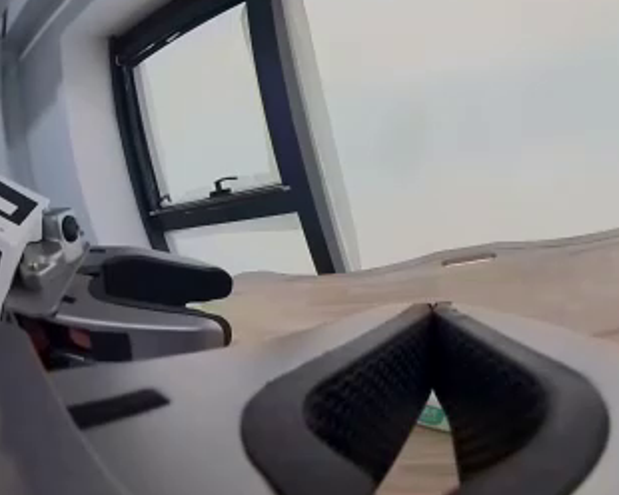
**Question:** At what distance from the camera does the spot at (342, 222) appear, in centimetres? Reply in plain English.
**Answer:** The depth of the spot at (342, 222) is 115.7 centimetres.

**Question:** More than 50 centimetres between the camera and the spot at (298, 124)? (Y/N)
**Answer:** Y

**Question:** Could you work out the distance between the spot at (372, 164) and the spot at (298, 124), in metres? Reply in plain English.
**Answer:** The Euclidean distance from the spot at (372, 164) to the spot at (298, 124) measures 0.286 metres.

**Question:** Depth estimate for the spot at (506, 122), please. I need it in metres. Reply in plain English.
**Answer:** Along the camera's viewing axis, the spot at (506, 122) is 0.736 metres out.

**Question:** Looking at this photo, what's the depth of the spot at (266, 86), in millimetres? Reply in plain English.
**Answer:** The range from the camera to the spot at (266, 86) is 958 millimetres.

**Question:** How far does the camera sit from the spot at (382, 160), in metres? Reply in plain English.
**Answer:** The depth of the spot at (382, 160) is 0.981 metres.

